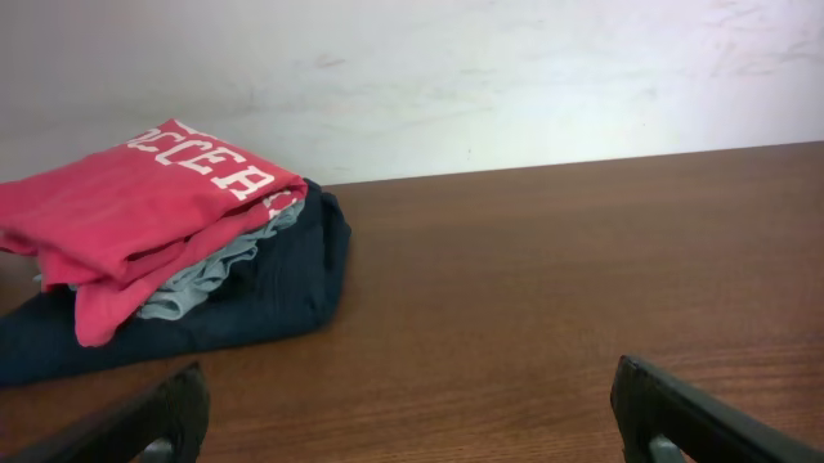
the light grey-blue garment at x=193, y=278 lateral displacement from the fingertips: 6.8 inches left.
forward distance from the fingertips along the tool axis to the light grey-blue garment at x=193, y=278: 8.1 inches.
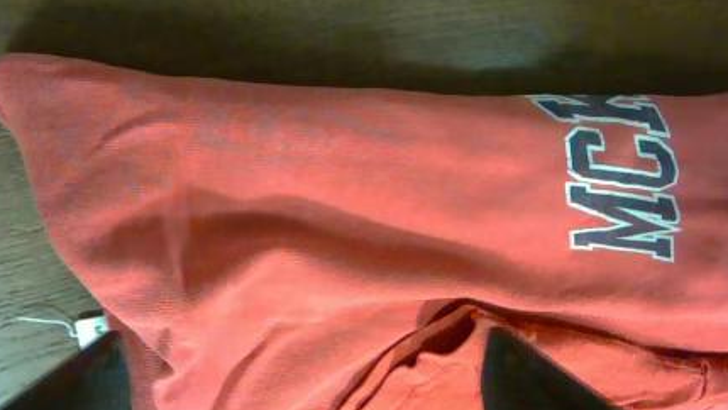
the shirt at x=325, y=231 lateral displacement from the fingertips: 0.2 inches right.
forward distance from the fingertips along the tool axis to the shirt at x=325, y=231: 2.7 inches.
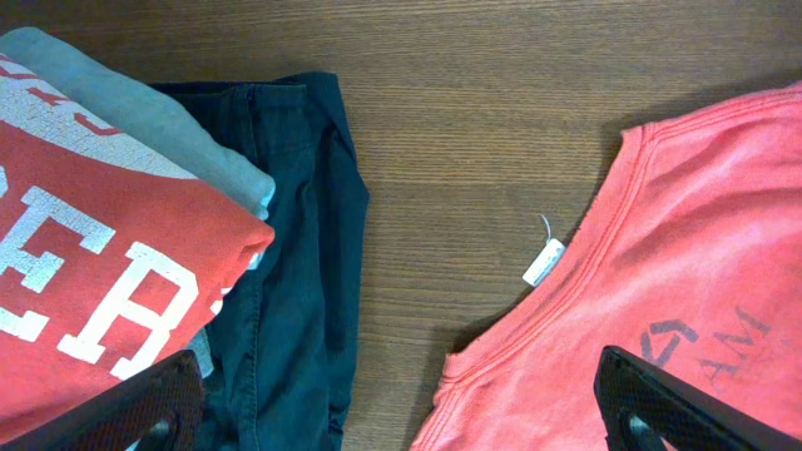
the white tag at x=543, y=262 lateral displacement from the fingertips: 3.6 inches right.
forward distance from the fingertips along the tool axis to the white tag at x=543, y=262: 6.1 inches.
